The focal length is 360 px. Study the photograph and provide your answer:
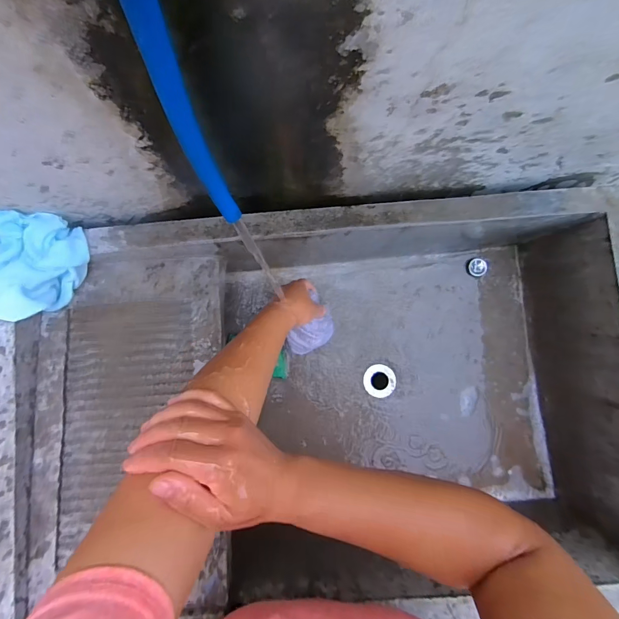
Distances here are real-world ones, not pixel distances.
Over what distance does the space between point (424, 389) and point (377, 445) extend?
134 millimetres

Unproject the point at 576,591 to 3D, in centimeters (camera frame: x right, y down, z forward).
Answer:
(19.4, 20.5, 28.0)

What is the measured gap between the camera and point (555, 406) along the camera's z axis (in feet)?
2.07

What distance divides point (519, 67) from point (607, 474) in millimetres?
568

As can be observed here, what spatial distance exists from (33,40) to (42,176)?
19.8 centimetres

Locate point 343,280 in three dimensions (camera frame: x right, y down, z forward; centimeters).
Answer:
(6.1, -5.6, 67.7)

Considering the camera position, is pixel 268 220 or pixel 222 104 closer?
pixel 222 104

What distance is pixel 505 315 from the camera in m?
0.68

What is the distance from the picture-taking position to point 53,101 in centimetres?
25.2

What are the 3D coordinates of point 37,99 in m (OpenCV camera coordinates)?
(-0.201, -0.155, 0.249)

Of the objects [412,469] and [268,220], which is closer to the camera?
[268,220]

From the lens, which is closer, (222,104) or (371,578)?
(222,104)

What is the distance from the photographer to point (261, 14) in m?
0.20

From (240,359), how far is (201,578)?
1.033ft

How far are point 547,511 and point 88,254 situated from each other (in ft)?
2.75

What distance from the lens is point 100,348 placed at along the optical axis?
51.8cm

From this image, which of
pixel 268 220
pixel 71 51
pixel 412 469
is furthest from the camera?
pixel 412 469

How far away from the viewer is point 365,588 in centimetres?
48.6

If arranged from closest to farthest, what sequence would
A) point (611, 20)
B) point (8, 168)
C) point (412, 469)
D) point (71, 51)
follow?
point (71, 51) < point (611, 20) < point (8, 168) < point (412, 469)

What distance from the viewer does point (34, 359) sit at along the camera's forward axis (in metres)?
0.50

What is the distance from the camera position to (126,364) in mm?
512

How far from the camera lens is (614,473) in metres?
0.53

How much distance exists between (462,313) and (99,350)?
61.6 centimetres
